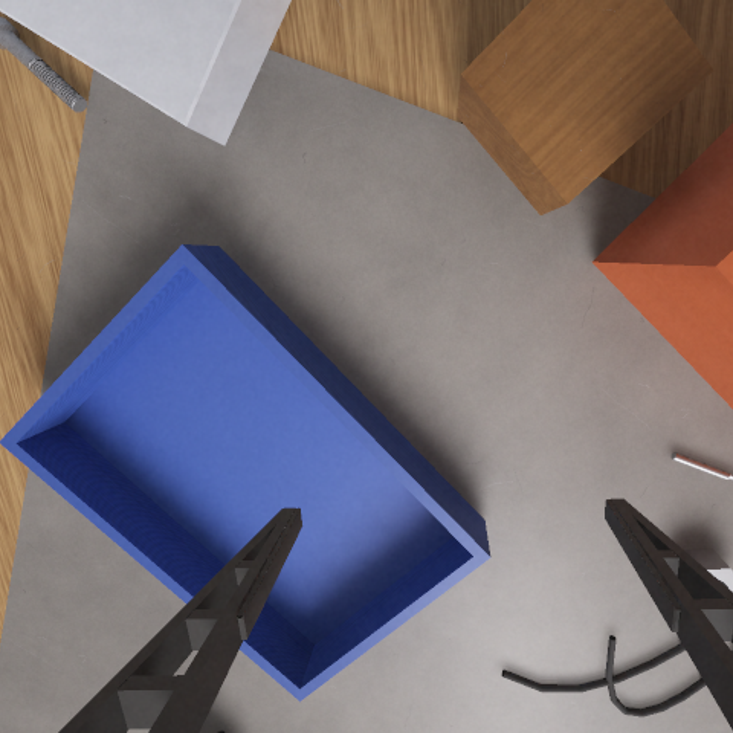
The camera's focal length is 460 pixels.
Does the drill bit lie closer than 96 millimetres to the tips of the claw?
nope

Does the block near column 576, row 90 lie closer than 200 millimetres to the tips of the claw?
yep

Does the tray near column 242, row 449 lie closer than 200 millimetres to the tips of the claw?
yep

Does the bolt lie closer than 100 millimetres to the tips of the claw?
nope

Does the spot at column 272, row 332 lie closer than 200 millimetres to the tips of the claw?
yep

